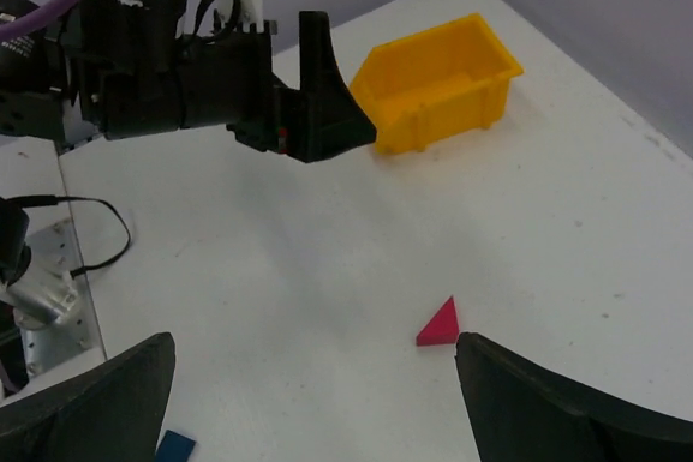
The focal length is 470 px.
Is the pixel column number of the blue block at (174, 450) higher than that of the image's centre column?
No.
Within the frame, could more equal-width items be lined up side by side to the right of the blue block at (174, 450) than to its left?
Yes.
